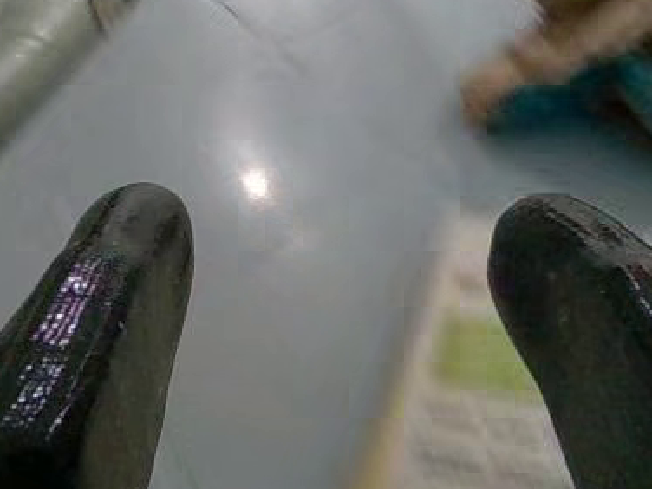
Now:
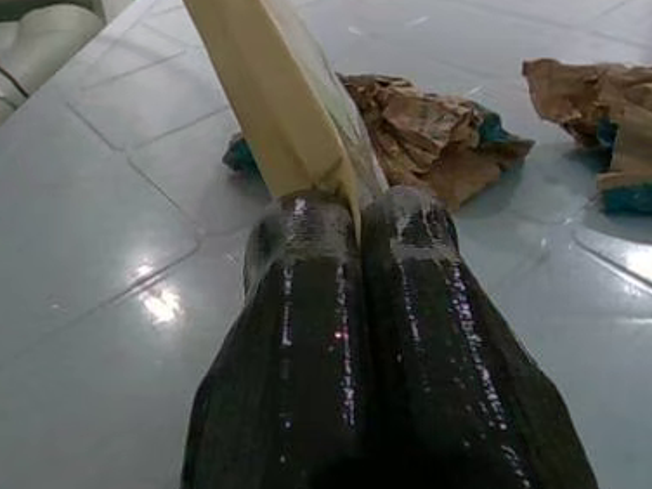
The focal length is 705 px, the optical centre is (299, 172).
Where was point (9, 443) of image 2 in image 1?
[201, 424]
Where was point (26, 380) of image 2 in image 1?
[209, 339]
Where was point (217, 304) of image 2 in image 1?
[431, 248]
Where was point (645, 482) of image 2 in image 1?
out of view
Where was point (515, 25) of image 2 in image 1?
out of view
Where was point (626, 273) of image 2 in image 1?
out of view
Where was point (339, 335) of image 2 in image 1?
on the gripper
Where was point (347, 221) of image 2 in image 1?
on the gripper
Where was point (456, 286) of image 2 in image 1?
on the gripper
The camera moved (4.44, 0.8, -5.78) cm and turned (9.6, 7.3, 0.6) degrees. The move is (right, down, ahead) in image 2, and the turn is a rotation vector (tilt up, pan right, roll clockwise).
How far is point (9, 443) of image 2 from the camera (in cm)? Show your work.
Match in image 1: (201, 424)
Lens distortion: small
With the camera's turn undone = (201, 424) rotated by (-9.6, -7.3, -0.6) degrees = (99, 578)
Parallax in y = 578 − 443 = 135 px
Pixels from centre = 578 − 172 = 406 px
Depth = (focal length × move down − pixels from centre × move ahead) ÷ parallax = (705 × 0.8 − 406 × (-5.78)) ÷ 135 = (564 − (-2346.68)) ÷ 135 = 2910.68 ÷ 135 = 21.6 cm
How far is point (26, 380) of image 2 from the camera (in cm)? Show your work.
Match in image 1: (209, 339)
Lens distortion: small
With the camera's turn undone = (209, 339) rotated by (-9.6, -7.3, -0.6) degrees = (110, 478)
Parallax in y = 478 − 380 = 98 px
Pixels from centre = 478 − 172 = 306 px
Depth = (focal length × move down − pixels from centre × move ahead) ÷ parallax = (705 × 0.8 − 306 × (-5.78)) ÷ 98 = (564 − (-1768.68)) ÷ 98 = 2332.68 ÷ 98 = 23.8 cm
